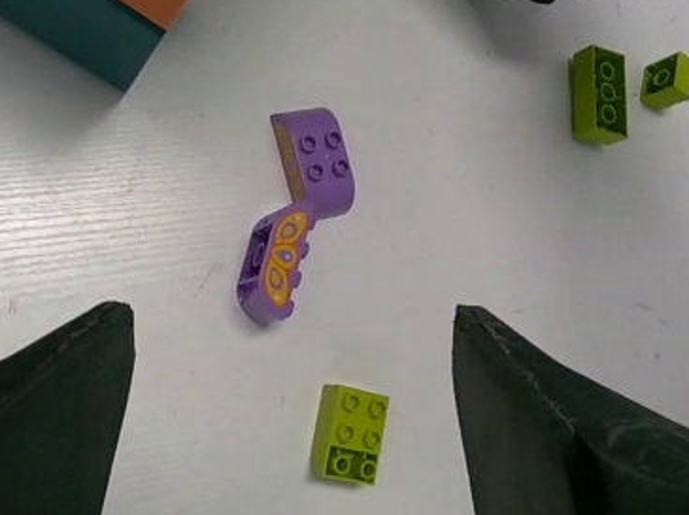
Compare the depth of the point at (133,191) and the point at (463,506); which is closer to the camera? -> The point at (133,191).
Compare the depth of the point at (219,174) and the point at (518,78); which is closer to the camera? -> The point at (219,174).
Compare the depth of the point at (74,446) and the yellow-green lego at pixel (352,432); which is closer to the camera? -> The point at (74,446).
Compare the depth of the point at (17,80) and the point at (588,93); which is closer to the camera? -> The point at (17,80).
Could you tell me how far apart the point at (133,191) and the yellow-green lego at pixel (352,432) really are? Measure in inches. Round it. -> 7 in.
